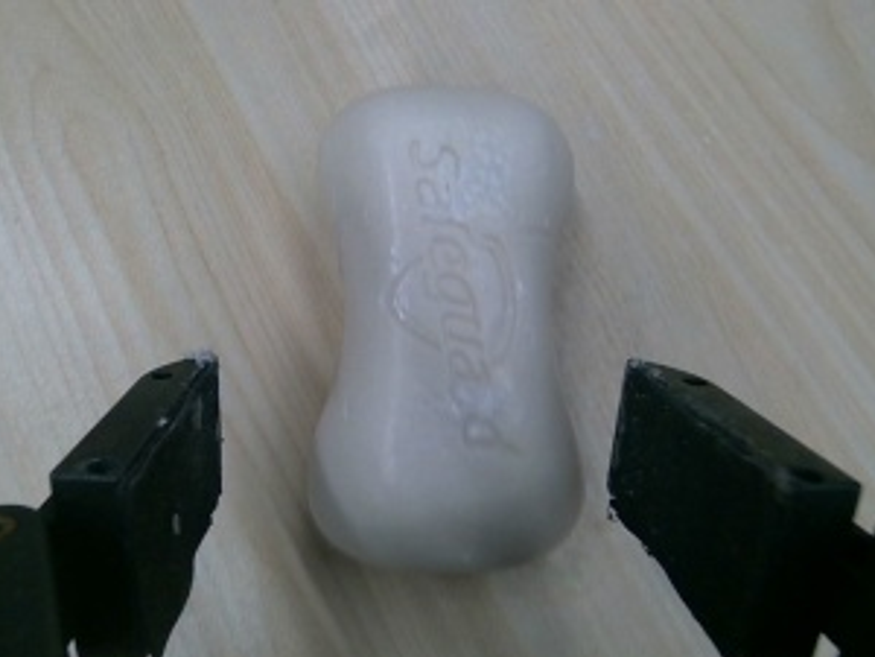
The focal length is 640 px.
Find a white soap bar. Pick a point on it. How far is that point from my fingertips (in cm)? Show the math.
Where the fingertips would meet: pixel (405, 387), depth ~ 11.2 cm
White soap bar: pixel (444, 486), depth ~ 10.9 cm
Ahead = object depth - fingertip depth = 10.9 - 11.2 = -0.3 cm
Right of the fingertips ~ 0.7 cm
Down from the fingertips ~ 1.7 cm
Straight-line distance = sqrt(ahead**2 + right**2 + down**2) = sqrt((-0.3)**2 + 0.7**2 + 1.7**2) = 1.9 cm
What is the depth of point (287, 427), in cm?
13.8
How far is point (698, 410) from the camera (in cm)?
8.0
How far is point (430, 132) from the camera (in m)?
0.12
